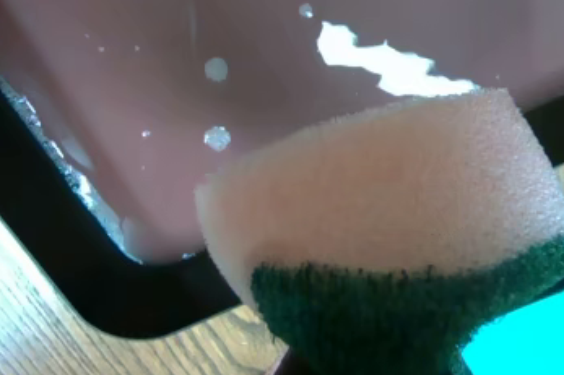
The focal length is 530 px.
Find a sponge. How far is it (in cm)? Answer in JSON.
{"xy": [387, 224], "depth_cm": 7.0}
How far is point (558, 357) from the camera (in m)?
0.299
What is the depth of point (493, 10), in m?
0.214
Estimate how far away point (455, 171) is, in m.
0.074
